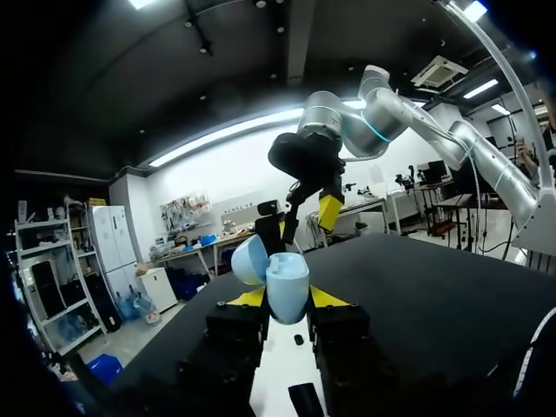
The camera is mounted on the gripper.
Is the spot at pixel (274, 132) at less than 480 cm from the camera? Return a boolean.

True

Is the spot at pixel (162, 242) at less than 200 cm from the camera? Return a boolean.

False

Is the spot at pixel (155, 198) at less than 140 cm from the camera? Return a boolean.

False

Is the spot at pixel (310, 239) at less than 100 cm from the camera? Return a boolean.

False

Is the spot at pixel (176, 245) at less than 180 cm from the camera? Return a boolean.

False

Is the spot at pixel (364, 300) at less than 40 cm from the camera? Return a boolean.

True

